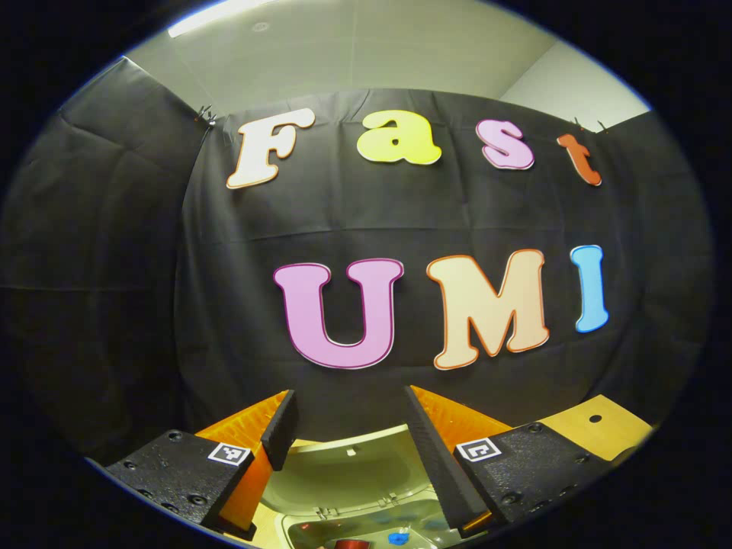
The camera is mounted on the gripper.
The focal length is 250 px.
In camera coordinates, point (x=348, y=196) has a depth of 54 centimetres.
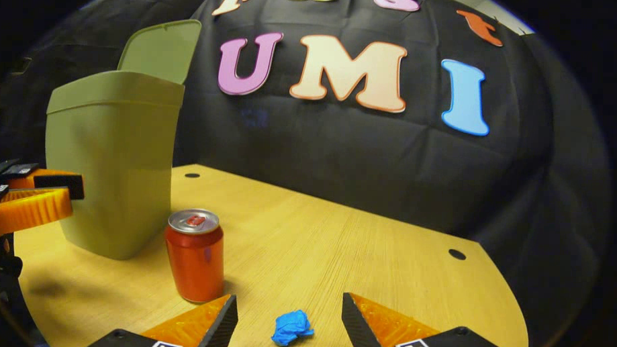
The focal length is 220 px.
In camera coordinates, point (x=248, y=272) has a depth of 26 centimetres.
